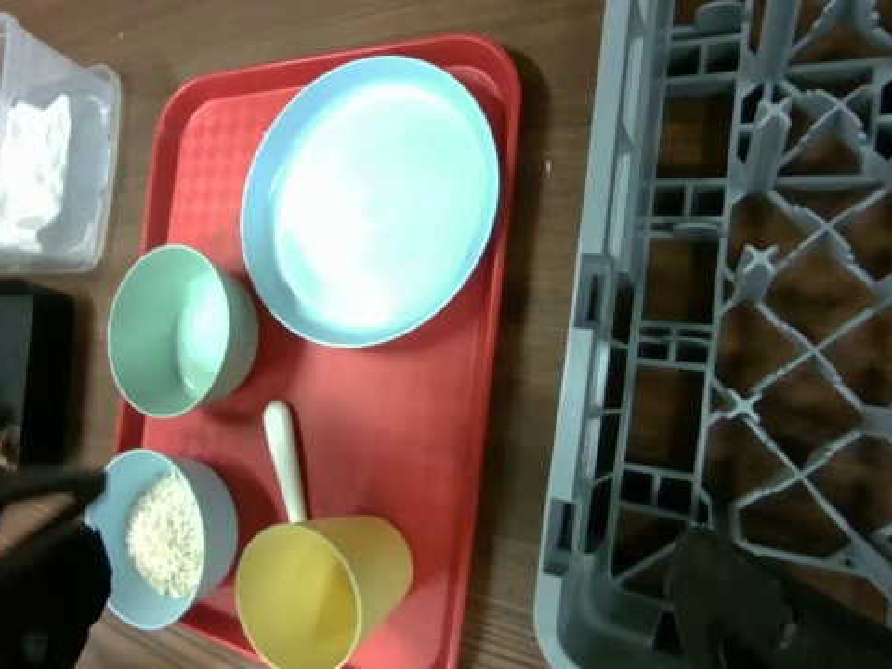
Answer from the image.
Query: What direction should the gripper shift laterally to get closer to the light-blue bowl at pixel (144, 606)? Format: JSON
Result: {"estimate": "left"}
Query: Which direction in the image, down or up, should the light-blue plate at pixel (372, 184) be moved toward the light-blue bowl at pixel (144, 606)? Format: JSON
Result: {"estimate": "down"}
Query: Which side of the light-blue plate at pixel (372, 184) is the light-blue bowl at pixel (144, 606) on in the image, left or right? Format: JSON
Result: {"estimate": "left"}
